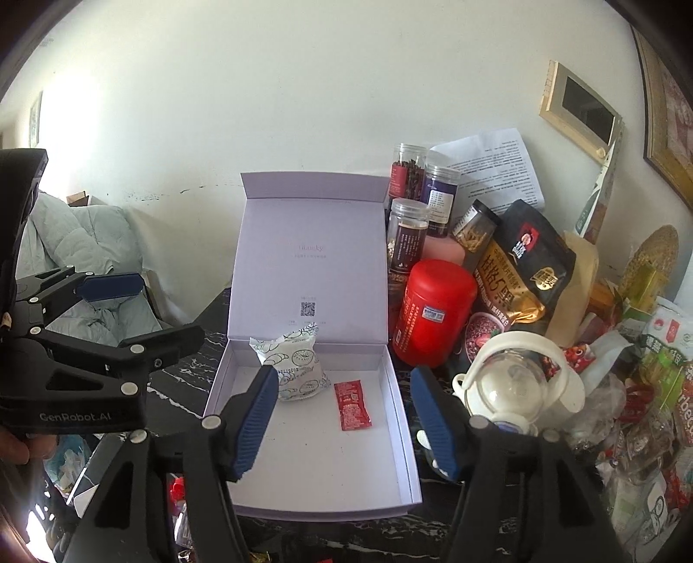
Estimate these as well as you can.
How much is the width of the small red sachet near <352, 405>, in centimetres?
Looks like 3.5 centimetres.
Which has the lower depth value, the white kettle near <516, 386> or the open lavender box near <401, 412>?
That's the white kettle.
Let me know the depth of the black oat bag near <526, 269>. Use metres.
About 0.286 metres.
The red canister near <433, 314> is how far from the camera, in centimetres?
Roughly 34.2 centimetres from the viewpoint.
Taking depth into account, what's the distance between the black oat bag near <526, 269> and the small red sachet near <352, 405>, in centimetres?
About 29.3 centimetres apart.
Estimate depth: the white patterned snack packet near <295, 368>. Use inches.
12.1 inches or so.
